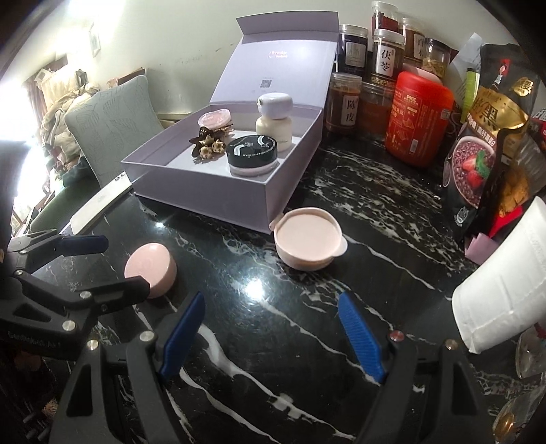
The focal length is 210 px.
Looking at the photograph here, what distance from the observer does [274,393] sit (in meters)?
0.116

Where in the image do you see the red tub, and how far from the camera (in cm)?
[418,119], 22.1 cm

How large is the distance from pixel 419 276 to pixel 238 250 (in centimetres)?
17.9

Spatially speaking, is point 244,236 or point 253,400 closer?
point 253,400

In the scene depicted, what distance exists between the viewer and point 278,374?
0.126m

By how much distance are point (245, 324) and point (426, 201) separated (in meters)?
0.274

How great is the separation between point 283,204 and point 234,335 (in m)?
0.138

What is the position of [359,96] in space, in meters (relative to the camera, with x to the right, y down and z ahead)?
(0.160, -0.253, 0.294)

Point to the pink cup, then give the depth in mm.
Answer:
(309,239), 176 mm

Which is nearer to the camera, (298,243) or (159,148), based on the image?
(298,243)

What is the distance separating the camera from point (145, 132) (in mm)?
748

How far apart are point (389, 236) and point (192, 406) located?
0.238 meters

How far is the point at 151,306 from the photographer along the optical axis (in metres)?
0.160

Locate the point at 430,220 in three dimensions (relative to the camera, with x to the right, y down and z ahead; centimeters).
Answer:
(20.0, -2.0, 20.8)

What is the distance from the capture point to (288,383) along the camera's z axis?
12.1cm

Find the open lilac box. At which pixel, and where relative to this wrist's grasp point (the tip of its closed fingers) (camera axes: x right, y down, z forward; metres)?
[204, 184], offset (-0.065, -0.086, 0.060)

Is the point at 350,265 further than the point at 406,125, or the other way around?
the point at 406,125

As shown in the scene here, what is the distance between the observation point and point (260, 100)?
246mm

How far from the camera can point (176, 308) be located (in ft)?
0.524

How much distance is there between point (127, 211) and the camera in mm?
246
